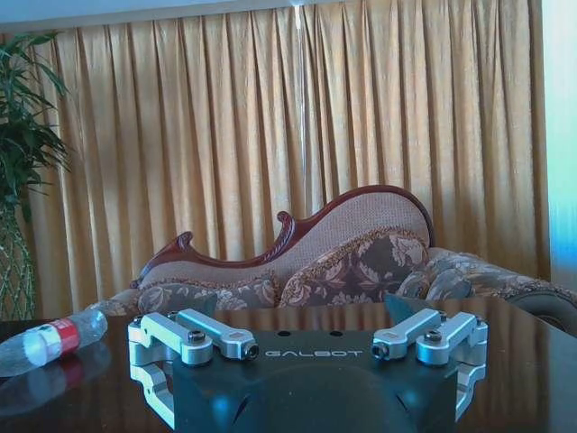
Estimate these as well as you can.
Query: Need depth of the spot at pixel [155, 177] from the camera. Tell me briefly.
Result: 256 cm.
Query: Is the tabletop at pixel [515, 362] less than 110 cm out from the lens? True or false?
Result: True.
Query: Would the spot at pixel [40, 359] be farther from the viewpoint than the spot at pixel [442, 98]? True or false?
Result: False.
